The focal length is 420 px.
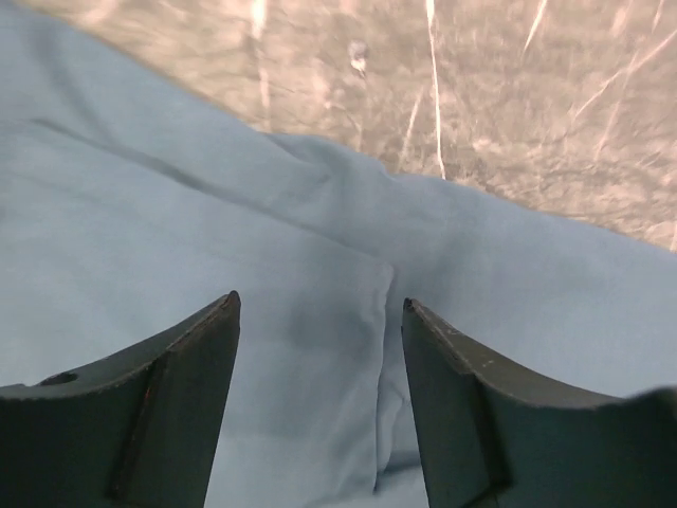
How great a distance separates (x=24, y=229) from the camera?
0.198 meters

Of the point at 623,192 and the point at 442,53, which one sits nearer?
the point at 442,53

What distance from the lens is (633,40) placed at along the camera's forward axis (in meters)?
0.271

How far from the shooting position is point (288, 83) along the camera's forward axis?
0.738 feet

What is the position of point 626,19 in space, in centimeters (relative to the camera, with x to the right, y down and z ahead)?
(19.1, -15.6, 27.0)

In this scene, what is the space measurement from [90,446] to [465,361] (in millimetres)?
70

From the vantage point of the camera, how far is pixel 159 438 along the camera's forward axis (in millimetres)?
84

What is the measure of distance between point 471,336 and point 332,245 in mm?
99

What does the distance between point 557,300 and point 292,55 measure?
8.46 inches

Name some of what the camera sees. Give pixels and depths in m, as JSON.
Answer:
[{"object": "blue cloth", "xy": [318, 264], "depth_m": 0.227}]

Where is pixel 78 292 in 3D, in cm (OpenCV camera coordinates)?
(-12.8, 1.8, 20.3)

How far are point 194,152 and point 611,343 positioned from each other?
0.280m

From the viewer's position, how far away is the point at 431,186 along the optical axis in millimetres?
241

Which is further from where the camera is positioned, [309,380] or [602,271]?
[602,271]

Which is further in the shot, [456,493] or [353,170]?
[353,170]

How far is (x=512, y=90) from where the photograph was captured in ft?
0.829

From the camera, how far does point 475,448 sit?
72 mm

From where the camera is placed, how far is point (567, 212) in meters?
0.260
